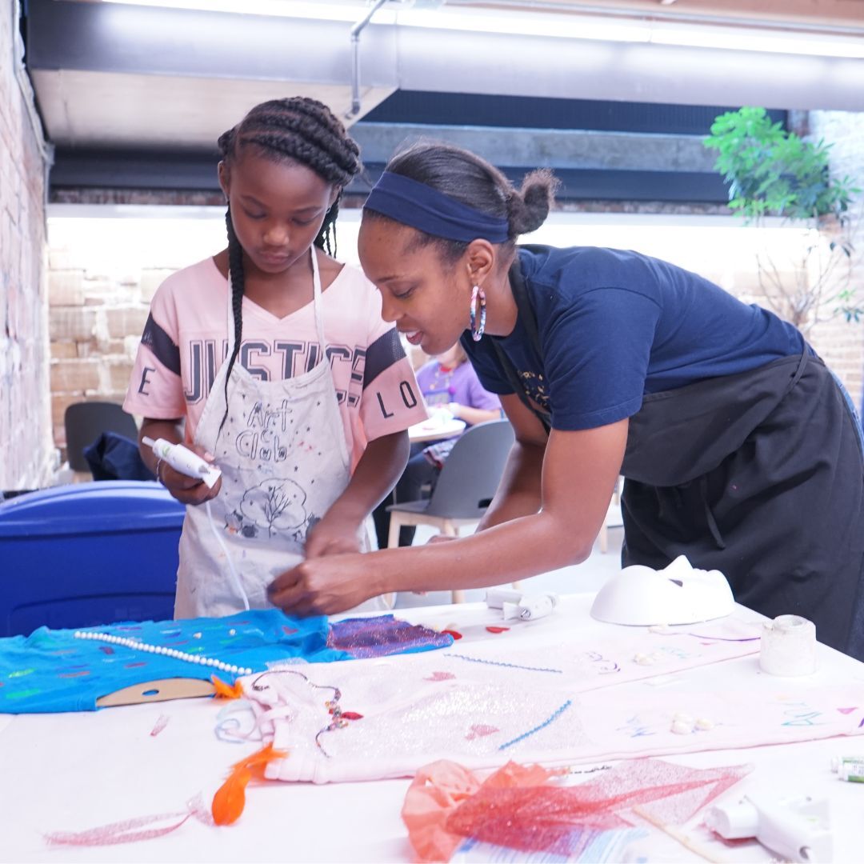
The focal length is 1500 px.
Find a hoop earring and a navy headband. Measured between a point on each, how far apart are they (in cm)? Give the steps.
Hoop earring: at (474, 299), depth ≈ 199.3 cm
Navy headband: at (432, 211), depth ≈ 191.6 cm
Difference in the image plane ≈ 12.0 cm
Depth difference = 199.3 - 191.6 = 7.7 cm
Total distance = √(difference in the image plane² + depth difference²) = √(12.0² + 7.7²) = 14.3 cm
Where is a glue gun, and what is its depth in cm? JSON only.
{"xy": [184, 461], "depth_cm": 200.1}
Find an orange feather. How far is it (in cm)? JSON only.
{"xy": [238, 783], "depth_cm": 149.6}
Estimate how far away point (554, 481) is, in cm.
190.5
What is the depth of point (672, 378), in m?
2.033
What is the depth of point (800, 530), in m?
2.056
